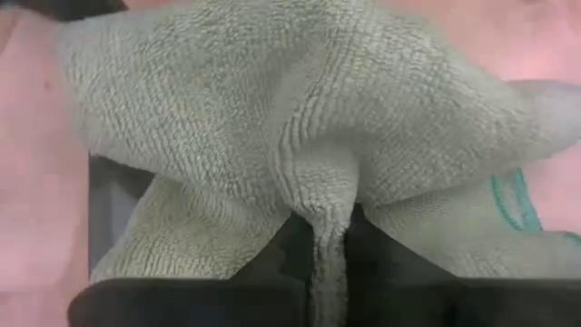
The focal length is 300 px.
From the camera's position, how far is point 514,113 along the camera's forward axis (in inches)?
3.75

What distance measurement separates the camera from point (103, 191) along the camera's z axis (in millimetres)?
130

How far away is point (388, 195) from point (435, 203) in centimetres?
2.6

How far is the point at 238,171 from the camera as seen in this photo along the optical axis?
10.4cm

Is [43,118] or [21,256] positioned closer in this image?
[21,256]

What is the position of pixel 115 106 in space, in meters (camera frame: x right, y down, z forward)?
(-0.061, -0.020, 0.101)

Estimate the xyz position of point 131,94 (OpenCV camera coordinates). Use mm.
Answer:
(-56, -24, 101)

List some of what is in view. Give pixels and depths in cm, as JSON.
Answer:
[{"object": "cloth", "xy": [273, 119], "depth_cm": 9.8}]

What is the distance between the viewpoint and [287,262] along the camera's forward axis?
2.50 inches

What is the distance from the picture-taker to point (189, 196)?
10.9 cm

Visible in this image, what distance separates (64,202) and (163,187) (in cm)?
5.6

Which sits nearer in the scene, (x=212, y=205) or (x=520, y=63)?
(x=212, y=205)

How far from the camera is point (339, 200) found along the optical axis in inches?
3.48

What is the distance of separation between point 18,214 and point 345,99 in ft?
0.49

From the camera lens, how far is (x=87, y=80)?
10.0cm

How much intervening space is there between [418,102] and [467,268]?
0.07 metres

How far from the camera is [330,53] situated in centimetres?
8.9

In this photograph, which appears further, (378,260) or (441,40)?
(441,40)
